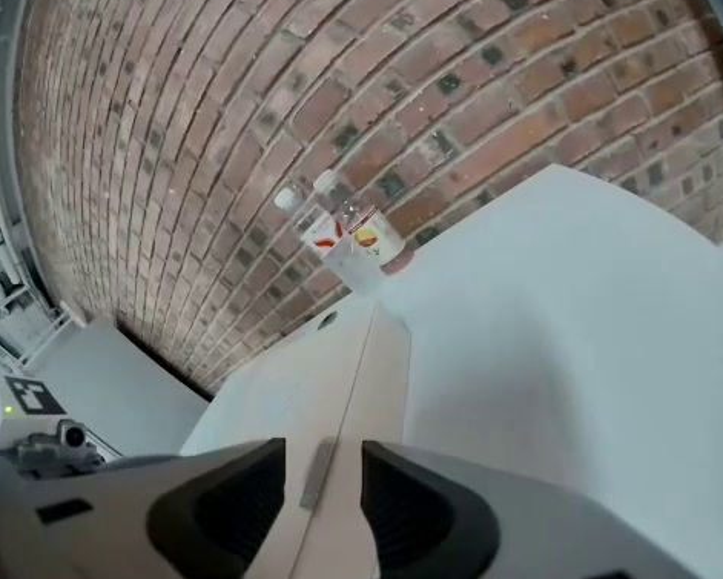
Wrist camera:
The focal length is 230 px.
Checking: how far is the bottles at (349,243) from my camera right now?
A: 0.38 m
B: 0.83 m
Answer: A
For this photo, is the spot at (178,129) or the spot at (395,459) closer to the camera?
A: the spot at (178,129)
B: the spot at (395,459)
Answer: B
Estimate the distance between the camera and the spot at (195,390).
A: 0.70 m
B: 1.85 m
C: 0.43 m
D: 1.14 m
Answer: D
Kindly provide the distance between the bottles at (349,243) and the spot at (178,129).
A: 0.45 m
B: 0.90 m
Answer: A
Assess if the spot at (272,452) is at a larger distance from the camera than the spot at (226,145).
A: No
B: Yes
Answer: A
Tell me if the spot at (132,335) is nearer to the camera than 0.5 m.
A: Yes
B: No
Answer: B
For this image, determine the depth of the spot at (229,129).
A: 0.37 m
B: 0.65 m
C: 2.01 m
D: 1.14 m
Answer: A
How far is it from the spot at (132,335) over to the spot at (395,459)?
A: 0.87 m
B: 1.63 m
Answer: B
